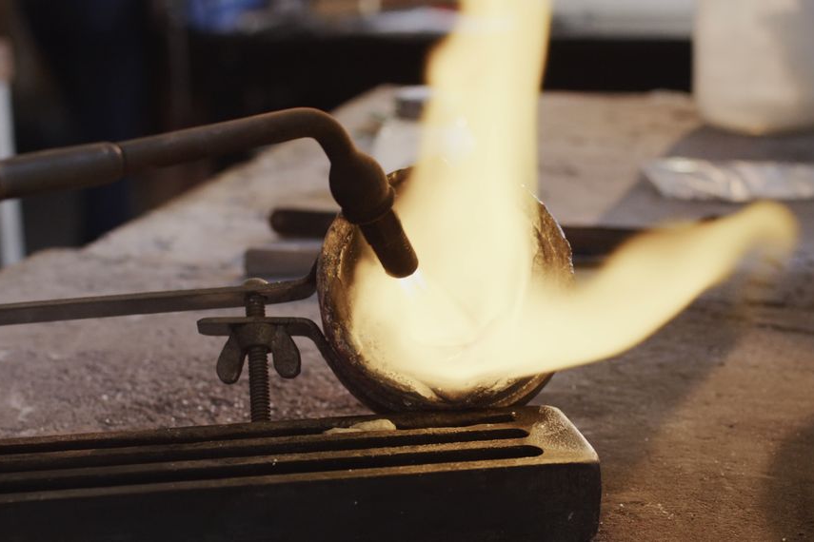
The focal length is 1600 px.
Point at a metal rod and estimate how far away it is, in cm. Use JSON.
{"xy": [109, 306], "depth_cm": 49.1}
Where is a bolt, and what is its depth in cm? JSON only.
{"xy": [257, 359], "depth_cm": 48.6}
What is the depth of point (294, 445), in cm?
46.3
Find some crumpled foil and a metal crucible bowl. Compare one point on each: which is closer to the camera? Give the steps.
Crumpled foil: at (742, 180), depth ≈ 80.1 cm
Metal crucible bowl: at (404, 385), depth ≈ 48.5 cm
Comparison: 48.5 < 80.1
Closer to the camera: metal crucible bowl
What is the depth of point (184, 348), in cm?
60.2
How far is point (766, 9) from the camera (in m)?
0.87
